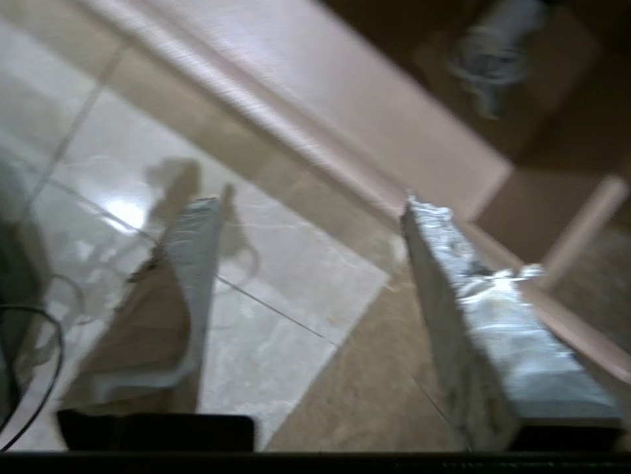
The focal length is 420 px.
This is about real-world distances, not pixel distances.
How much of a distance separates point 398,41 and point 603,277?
1.101ft

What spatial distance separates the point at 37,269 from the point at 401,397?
1.944 ft

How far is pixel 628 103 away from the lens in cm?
41.8

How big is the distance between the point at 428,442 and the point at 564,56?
0.47 m

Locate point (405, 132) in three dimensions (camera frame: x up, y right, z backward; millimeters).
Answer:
(107, 92, -445)

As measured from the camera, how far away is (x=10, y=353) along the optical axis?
0.45 metres

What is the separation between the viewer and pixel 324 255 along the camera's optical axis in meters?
0.74

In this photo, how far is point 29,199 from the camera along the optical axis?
1.964ft

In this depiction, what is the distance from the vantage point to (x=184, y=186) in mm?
651

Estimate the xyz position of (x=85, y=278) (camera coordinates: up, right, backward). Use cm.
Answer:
(-6.7, -37.1, -64.7)

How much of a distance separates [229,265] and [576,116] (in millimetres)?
509

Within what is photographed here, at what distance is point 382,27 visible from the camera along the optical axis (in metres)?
0.41

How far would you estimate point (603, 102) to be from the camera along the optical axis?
44.0 centimetres

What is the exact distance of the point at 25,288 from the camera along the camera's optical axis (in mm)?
481

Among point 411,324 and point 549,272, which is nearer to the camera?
point 549,272

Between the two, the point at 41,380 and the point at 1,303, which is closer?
the point at 1,303

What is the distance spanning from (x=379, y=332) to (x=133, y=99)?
0.56 metres

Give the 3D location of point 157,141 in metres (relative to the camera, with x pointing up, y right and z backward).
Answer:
(0.145, -0.242, -0.626)

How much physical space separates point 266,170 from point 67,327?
0.42 meters

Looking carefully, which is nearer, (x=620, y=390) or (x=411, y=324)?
(x=620, y=390)

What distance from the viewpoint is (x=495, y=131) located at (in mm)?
470
